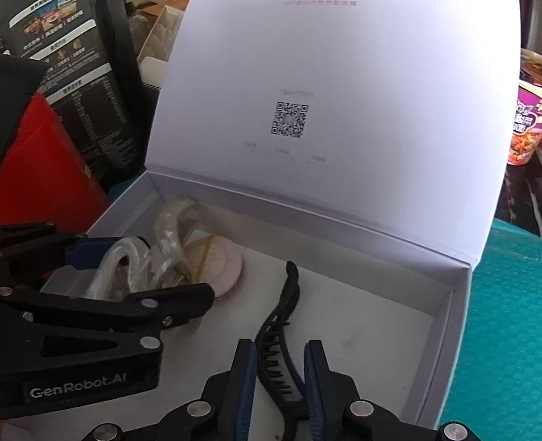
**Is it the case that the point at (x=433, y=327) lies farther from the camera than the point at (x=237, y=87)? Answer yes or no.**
no

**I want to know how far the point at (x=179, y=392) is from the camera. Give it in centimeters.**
Somewhere near 15.4 centimetres.

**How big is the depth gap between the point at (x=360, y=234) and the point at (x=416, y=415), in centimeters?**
Roughly 4.7 centimetres.

